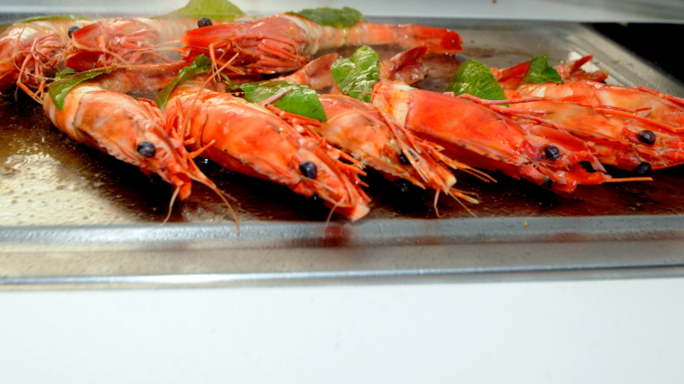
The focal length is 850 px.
width (the shrimp shell @ (300, 42)): 33 mm
the shrimp on plate @ (251, 137) width (real): 38 mm
the shrimp shell @ (300, 42) span: 183 mm
depth at the shrimp on plate @ (251, 137): 451 mm
